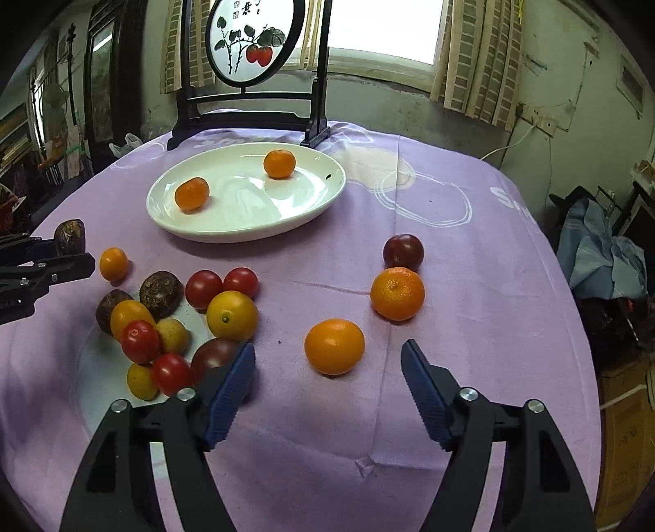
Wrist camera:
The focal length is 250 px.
Would you say the orange at pixel (x=396, y=290) is wider than 7 cm? Format: JSON
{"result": false}

Does the white plate at pixel (x=249, y=206) have to move farther from or closer to the camera to get to the orange at pixel (x=396, y=290)? Format: JSON
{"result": "closer"}

To get the orange at pixel (x=396, y=290) over to the white plate at pixel (x=249, y=206), would it have to go right or left in the image? Format: JSON
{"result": "left"}

Compared to the black framed ornament stand at pixel (x=192, y=120), does the orange at pixel (x=396, y=290) lie to the left or the right in this wrist-camera image? Format: JSON
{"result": "right"}

Taking the orange at pixel (x=396, y=290) as the reference, is the black framed ornament stand at pixel (x=192, y=120) closer or farther from the camera's point of view? Format: JSON
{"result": "farther"}

For the white plate at pixel (x=249, y=206) to reach the orange at pixel (x=396, y=290), which vertical direction in the image does it need to move? Format: JSON
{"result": "down"}

To get the black framed ornament stand at pixel (x=192, y=120) onto the white plate at pixel (x=249, y=206), is the required image direction down or up? Format: JSON
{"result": "down"}

